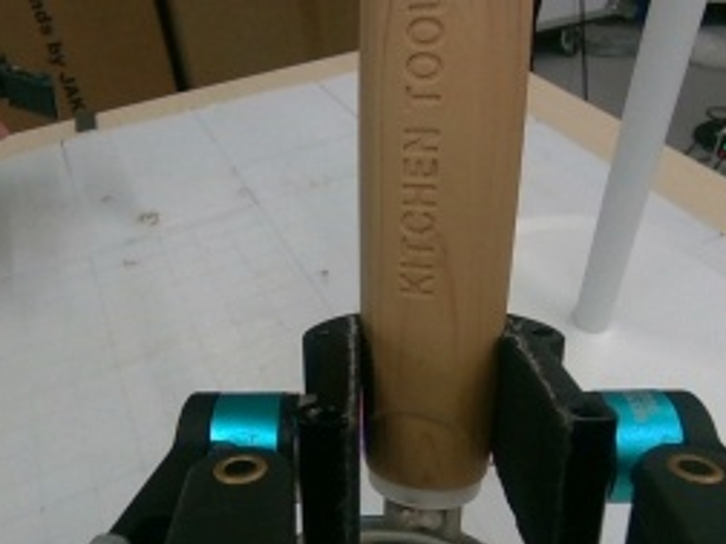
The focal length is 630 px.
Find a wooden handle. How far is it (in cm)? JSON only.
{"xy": [442, 47], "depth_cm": 8.2}
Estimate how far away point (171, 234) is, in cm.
45.1
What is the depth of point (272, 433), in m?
0.077
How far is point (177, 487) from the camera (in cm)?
7.2
